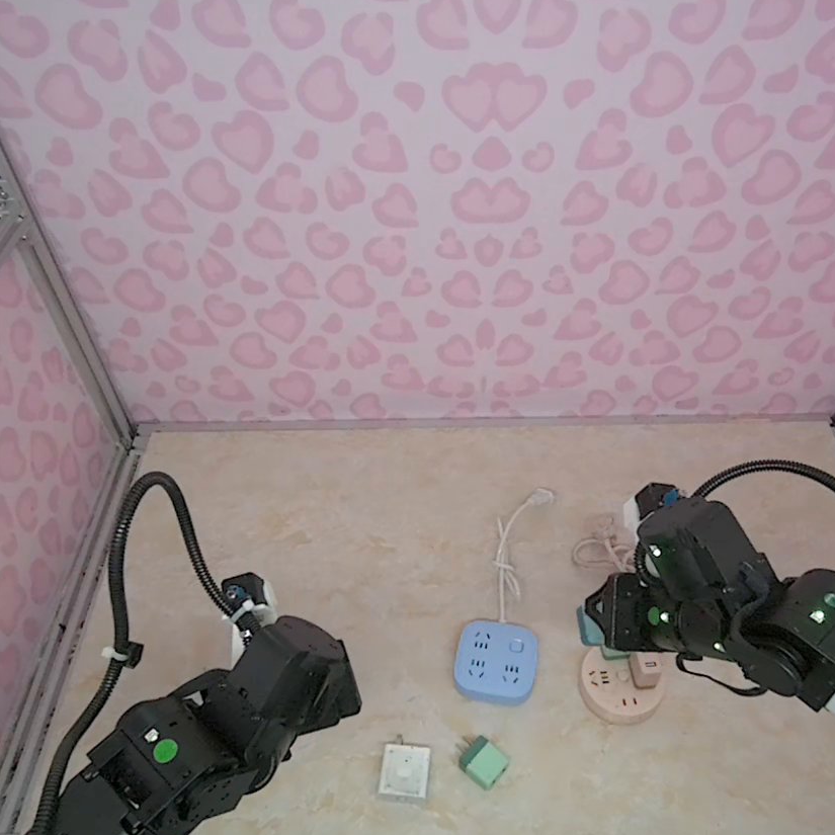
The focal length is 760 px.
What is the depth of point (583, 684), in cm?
92.4
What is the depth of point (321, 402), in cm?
123.5
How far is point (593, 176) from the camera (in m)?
0.96
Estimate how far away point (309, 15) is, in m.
0.82
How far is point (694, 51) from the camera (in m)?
0.85
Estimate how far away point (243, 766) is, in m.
0.51
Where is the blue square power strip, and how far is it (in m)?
(499, 661), 0.935 m
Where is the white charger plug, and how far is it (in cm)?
(403, 766), 85.3 cm
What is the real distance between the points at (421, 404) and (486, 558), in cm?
31.5
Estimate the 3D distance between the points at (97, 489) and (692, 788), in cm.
96.7
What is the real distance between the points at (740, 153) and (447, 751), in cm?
81.0
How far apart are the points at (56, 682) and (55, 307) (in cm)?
51.1
